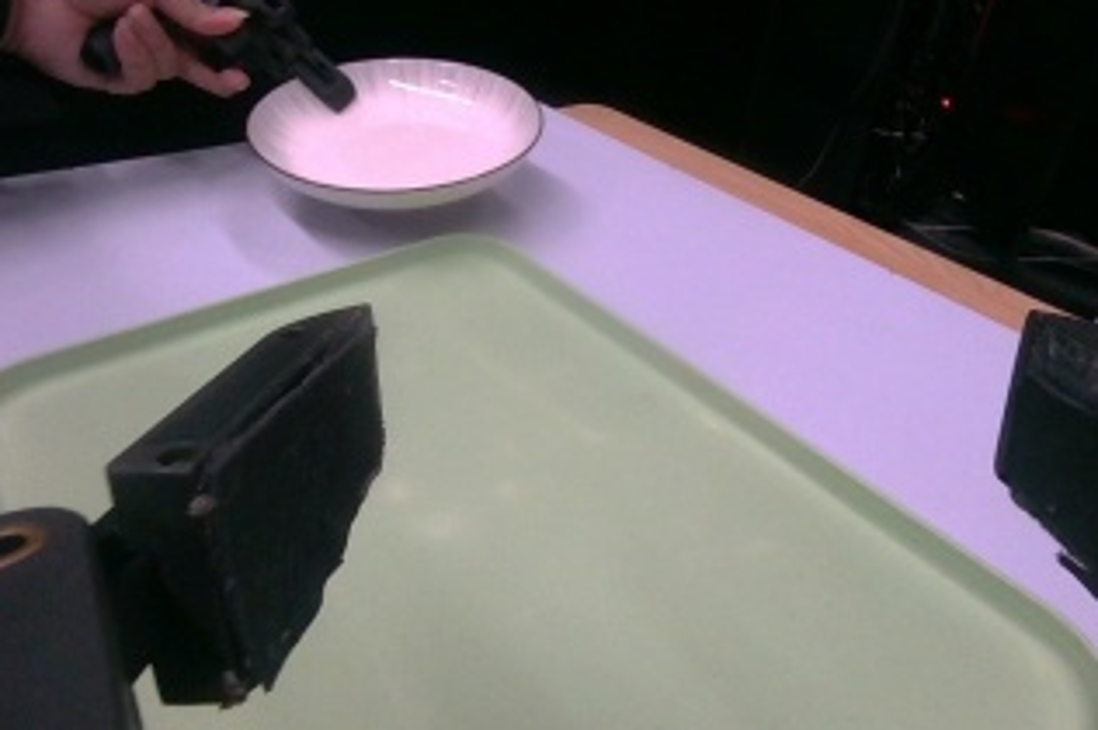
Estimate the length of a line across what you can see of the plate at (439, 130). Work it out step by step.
Actual span ≈ 18.0 cm
Edge pixels: (248, 133), (540, 133)
Apparent span = 540 - 248 = 292 px
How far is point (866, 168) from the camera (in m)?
1.708
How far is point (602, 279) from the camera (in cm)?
45.2
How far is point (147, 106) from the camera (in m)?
0.543
